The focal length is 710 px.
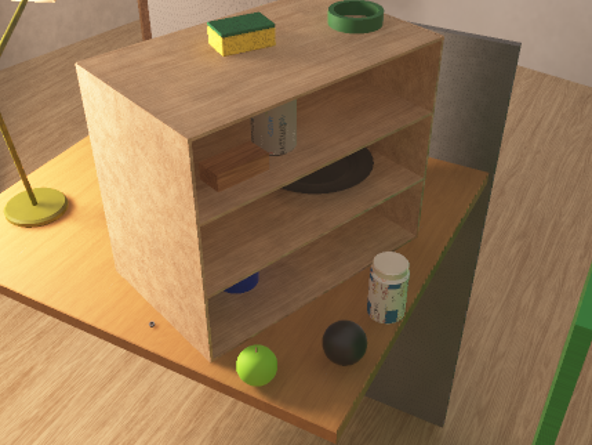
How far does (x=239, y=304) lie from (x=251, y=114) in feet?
1.38

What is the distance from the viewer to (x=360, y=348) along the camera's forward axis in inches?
44.22

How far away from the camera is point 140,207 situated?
1128 millimetres

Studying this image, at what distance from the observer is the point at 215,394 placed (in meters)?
2.27

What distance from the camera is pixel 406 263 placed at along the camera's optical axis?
118.7cm

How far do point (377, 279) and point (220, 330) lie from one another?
0.923 feet

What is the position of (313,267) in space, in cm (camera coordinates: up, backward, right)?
(-8.5, -134.8, 3.4)

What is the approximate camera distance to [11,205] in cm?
148.7

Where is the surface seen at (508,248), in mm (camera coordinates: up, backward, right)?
(-103, -2861, 850)

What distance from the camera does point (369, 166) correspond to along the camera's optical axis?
134.8 cm

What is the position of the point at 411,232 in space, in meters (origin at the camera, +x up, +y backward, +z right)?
(-0.021, -1.431, 0.232)

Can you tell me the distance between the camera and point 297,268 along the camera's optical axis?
1.34 meters

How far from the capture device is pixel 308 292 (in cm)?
129.3

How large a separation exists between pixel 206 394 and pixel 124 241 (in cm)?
114.3

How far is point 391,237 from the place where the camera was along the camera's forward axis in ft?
4.67

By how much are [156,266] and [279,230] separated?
214mm
